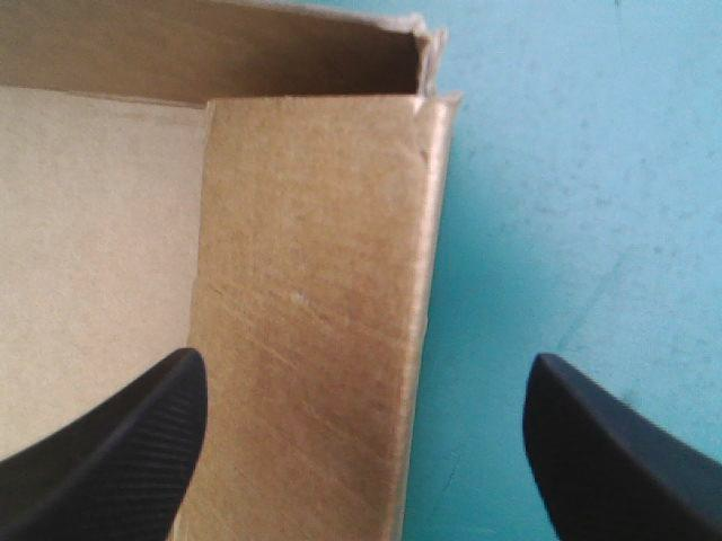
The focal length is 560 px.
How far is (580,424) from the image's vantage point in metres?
0.095

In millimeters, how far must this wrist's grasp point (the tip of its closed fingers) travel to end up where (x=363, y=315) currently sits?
16

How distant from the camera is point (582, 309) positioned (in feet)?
0.697

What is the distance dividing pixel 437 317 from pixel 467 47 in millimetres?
104

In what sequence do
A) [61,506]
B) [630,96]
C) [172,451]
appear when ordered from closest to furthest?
[61,506] < [172,451] < [630,96]

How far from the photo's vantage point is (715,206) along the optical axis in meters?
0.201

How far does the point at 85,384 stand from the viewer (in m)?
0.251

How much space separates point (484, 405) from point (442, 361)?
0.024 metres

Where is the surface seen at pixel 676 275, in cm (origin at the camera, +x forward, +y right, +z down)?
(20.5, 11.6, 1.1)

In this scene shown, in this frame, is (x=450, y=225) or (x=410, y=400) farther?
(x=450, y=225)

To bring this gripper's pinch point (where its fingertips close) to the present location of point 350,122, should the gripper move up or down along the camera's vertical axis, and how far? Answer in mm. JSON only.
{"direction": "up", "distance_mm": 59}

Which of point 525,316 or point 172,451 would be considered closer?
point 172,451

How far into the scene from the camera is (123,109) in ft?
0.765

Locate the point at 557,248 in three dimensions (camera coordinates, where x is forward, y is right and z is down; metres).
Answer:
(0.212, 0.075, 0.002)

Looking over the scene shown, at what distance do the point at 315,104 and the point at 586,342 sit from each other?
14.4 centimetres

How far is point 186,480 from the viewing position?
111mm

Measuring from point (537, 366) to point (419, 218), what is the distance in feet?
0.127

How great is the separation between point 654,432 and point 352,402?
0.062 m

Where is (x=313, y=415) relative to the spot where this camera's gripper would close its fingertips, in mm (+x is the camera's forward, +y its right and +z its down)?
(15, -13, 10)

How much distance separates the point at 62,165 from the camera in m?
0.242

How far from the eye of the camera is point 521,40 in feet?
0.674

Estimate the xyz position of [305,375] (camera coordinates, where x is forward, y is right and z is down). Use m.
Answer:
(0.139, -0.013, 0.033)

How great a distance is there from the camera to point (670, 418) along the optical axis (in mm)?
211

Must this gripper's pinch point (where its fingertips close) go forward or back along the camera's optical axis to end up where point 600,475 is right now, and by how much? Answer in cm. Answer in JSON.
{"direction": "back", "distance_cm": 3.4}

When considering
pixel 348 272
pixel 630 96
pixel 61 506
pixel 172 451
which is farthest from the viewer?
pixel 630 96

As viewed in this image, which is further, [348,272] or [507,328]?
[507,328]

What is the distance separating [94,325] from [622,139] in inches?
9.00
